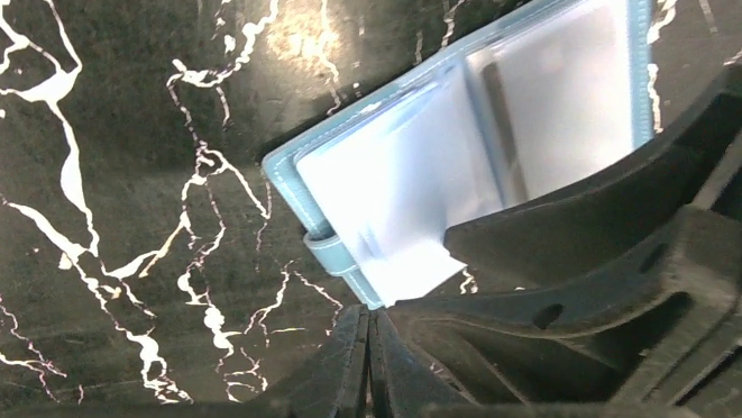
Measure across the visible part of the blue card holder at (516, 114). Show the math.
Physical size ≈ 16.3 cm
Edges: (308, 246), (646, 44)
Size in the image = √((646 − 308)² + (246 − 44)²) = 394 px
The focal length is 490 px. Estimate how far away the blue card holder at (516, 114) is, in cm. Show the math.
Distance from the camera = focal length × physical size ÷ size in the image = 490 × 16.3 ÷ 394 = 20.3 cm
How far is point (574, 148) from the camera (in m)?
0.220
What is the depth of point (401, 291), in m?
0.241
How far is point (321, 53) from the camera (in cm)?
16.6
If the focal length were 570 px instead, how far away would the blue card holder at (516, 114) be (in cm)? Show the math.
Distance from the camera = focal length × physical size ÷ size in the image = 570 × 16.3 ÷ 394 = 23.6 cm
